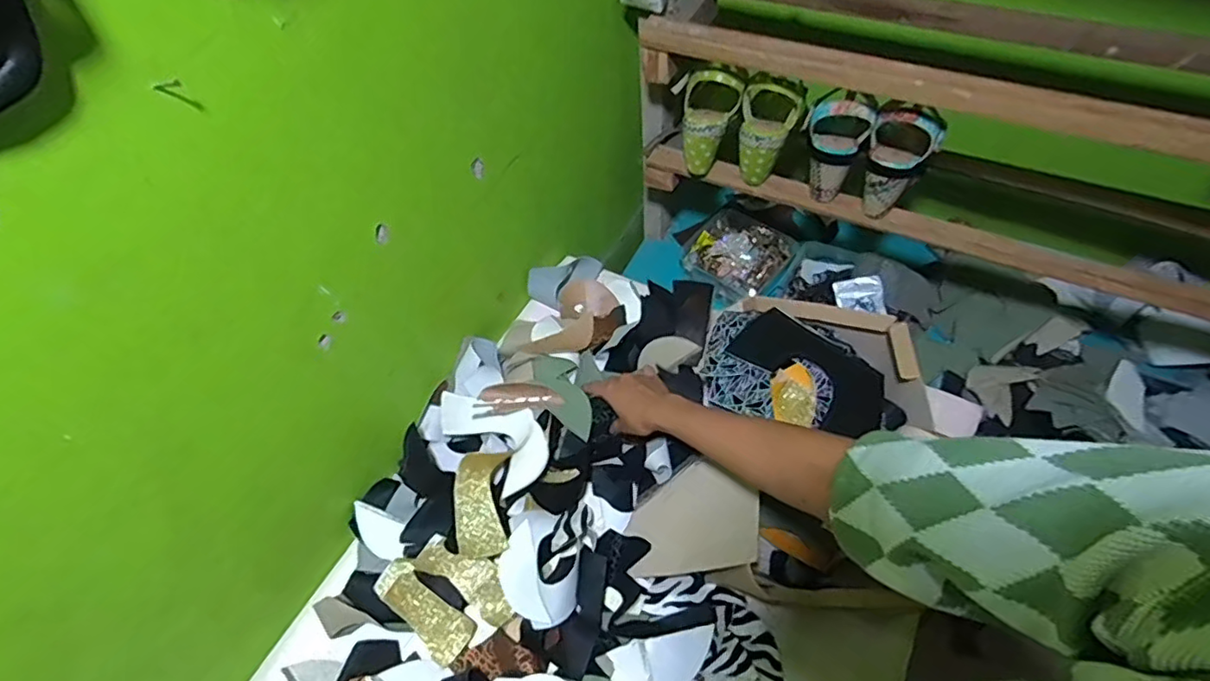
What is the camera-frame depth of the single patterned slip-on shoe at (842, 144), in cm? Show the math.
Opposite edges: (865, 94), (810, 195)
Actual size parallel to the image plane ≈ 15.1 cm
Apparent size = sqrt((865 - 810)^2 + (195 - 94)^2) = 115 px
Focal length ≈ 590 px
Distance = focal length * actual size / apparent size = 590 * 15.1 / 115 = 77.5 cm
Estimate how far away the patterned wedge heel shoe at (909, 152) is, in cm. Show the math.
Opposite edges: (918, 104), (880, 218)
Actual size parallel to the image plane ≈ 15.4 cm
Apparent size = sqrt((918 - 880)^2 + (218 - 104)^2) = 120 px
Distance = focal length * actual size / apparent size = 590 * 15.4 / 120 = 75.7 cm
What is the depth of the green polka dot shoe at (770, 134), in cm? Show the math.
Opposite edges: (780, 78), (754, 185)
Actual size parallel to the image plane ≈ 15.2 cm
Apparent size = sqrt((780 - 754)^2 + (185 - 78)^2) = 110 px
Distance = focal length * actual size / apparent size = 590 * 15.2 / 110 = 81.5 cm
